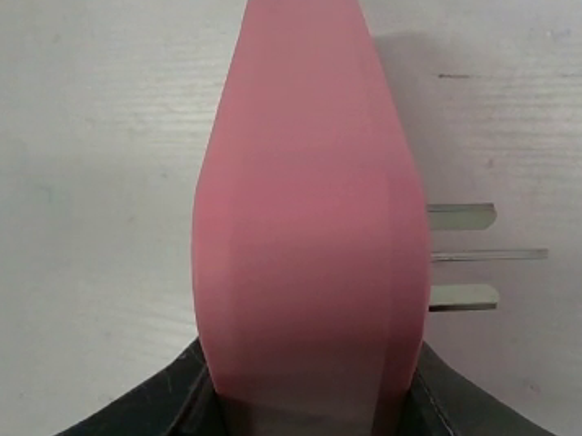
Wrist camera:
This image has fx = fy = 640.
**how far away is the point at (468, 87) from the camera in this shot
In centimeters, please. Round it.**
20 centimeters

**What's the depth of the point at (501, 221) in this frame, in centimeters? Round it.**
20 centimeters

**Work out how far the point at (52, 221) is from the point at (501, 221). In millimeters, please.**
174 millimeters

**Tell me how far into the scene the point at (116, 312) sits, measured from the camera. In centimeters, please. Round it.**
25 centimeters

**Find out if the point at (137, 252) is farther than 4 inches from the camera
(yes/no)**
yes

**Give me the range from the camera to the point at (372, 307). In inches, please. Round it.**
3 inches

